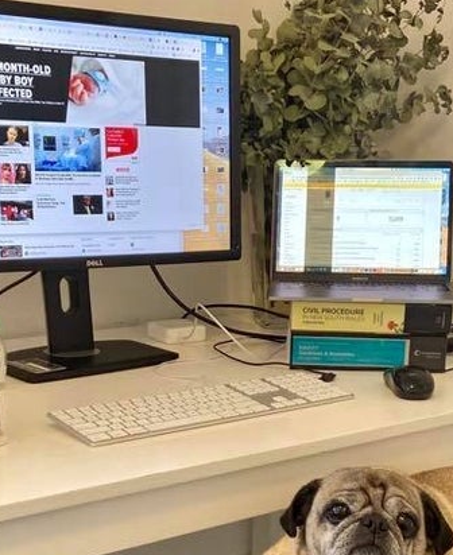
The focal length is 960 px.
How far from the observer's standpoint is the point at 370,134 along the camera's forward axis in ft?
6.13

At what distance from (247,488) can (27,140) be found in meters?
0.65

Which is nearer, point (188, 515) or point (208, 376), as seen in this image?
point (188, 515)

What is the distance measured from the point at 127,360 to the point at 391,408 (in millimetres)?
440

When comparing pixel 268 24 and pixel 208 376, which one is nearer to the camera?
pixel 208 376

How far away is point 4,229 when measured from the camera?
4.84ft

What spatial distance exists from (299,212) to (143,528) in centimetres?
73

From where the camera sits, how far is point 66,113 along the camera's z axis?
1520mm

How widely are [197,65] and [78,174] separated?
0.97 ft

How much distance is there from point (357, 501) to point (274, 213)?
663 millimetres

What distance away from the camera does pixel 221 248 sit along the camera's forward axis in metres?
1.72

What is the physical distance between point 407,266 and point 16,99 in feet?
2.30

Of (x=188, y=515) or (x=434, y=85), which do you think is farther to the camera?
(x=434, y=85)

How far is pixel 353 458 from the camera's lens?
1.31m

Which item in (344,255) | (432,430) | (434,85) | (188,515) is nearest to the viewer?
(188,515)

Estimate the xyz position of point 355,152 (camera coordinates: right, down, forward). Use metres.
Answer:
(0.24, -0.24, 1.86)

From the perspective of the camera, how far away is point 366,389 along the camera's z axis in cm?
148

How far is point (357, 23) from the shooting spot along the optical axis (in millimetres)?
1779

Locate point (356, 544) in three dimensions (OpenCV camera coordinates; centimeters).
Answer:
(15, 32, 113)

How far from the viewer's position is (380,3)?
1.81m

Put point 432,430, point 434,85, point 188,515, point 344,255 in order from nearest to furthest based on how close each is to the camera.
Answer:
point 188,515 < point 432,430 < point 344,255 < point 434,85

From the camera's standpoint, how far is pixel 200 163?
167 centimetres

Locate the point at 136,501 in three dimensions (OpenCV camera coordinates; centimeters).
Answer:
(-10, 26, 109)
